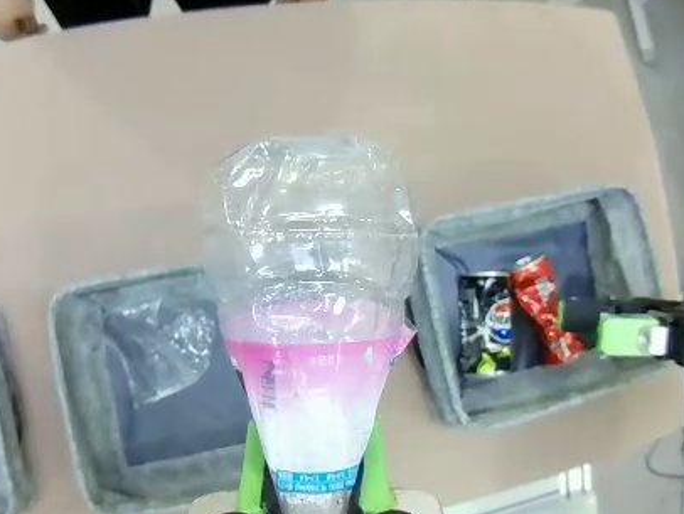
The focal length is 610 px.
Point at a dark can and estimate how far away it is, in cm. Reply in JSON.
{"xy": [484, 290], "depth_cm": 62.7}
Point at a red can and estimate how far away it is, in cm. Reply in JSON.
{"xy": [533, 283], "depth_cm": 63.3}
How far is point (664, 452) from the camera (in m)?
1.758
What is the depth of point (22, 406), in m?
0.594
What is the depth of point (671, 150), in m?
1.804
